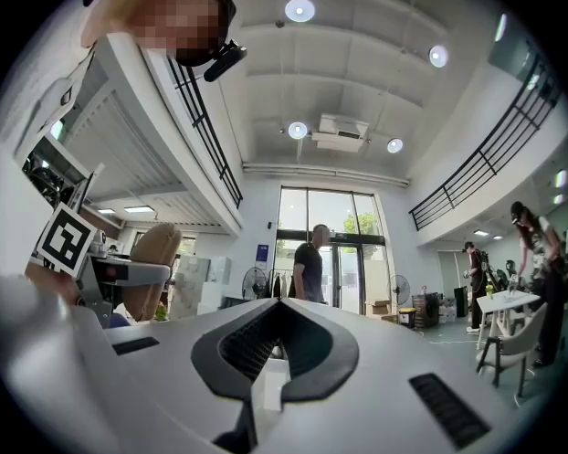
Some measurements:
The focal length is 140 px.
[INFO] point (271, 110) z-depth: 130.6 in.
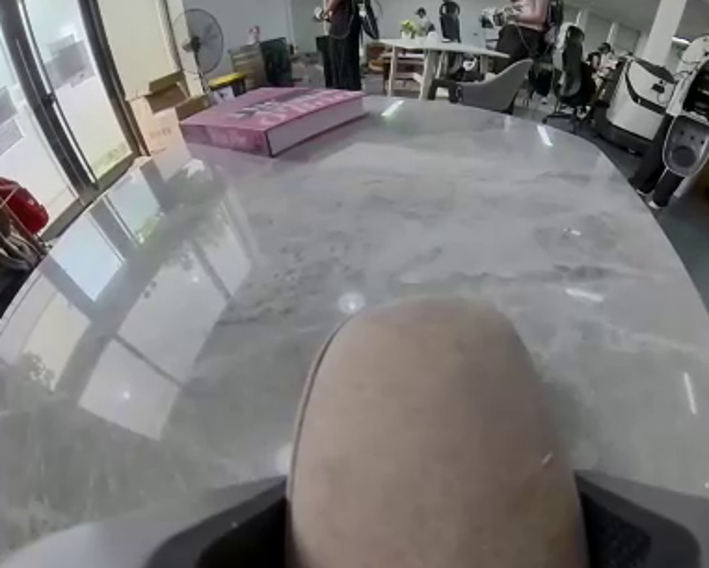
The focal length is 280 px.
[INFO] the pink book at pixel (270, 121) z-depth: 11.4 in.
